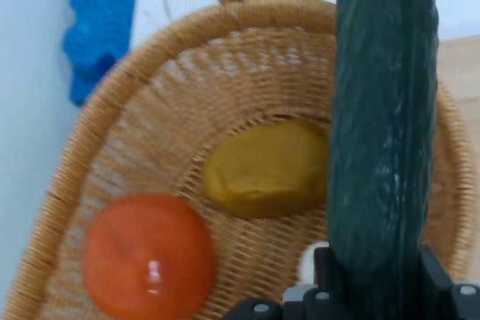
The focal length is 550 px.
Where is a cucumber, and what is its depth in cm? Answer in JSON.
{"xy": [381, 172], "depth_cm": 17.2}
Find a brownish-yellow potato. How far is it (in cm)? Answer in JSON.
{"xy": [267, 168], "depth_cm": 32.4}
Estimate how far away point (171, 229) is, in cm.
34.2
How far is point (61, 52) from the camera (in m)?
0.586
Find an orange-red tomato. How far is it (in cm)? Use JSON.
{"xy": [149, 258], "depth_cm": 33.0}
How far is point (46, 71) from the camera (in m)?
0.573
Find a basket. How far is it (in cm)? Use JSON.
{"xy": [95, 136], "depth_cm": 36.7}
